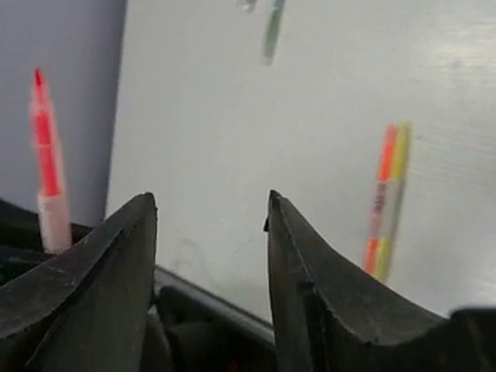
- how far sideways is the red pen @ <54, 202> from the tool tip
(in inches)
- Best guess: 2.3 in to the left.
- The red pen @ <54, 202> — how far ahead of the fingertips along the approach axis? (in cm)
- Roughly 3.5 cm ahead of the tips.
